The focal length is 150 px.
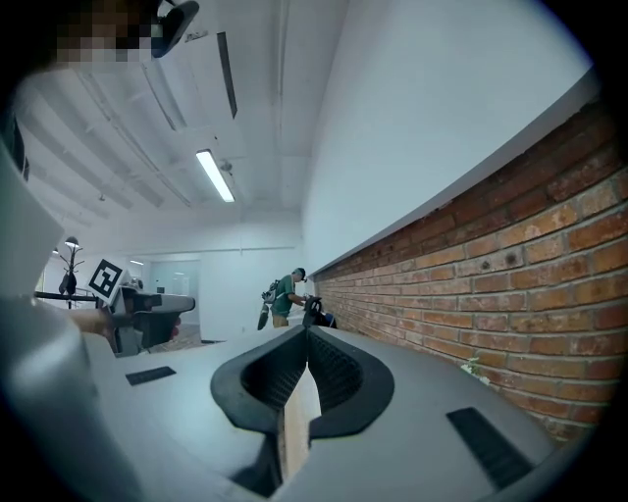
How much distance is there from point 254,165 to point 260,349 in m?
2.894

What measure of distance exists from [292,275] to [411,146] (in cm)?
236.2

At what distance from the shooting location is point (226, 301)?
116.87 inches

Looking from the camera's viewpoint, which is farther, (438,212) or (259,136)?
(259,136)

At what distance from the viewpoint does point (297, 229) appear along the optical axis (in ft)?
11.869

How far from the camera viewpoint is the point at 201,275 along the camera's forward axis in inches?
118.42

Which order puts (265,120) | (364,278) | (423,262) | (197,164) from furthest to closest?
(197,164), (265,120), (364,278), (423,262)

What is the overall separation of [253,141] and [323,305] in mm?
2831

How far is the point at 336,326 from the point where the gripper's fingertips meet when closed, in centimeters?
188.5

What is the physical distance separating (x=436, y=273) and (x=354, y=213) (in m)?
0.562

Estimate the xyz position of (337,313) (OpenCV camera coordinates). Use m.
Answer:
(0.313, 0.752, 1.725)

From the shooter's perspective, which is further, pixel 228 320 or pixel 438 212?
pixel 228 320

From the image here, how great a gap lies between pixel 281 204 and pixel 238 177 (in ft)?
4.088

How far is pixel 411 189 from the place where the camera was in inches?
17.26

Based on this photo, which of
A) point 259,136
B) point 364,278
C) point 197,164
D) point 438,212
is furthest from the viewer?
point 197,164

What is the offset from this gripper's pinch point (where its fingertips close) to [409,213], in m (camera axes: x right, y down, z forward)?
(0.359, -0.192, 0.360)

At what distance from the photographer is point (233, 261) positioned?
3.176 meters

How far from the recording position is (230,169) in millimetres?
1862

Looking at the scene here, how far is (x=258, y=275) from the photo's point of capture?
3.199 meters

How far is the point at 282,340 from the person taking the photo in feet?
0.287

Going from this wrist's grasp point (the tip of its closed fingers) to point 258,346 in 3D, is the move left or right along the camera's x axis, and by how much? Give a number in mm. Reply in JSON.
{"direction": "left", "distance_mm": 25}

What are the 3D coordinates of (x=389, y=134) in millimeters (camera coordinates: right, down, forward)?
(328, -496, 488)

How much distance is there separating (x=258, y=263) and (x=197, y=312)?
203.4 centimetres

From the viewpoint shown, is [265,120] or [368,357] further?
[265,120]

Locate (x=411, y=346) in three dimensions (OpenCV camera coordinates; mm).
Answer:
(499, 473, 582)

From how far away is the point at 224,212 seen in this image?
3.396 meters

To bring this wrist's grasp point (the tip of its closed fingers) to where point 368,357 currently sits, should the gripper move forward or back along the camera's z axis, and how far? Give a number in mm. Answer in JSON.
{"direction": "back", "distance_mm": 39}
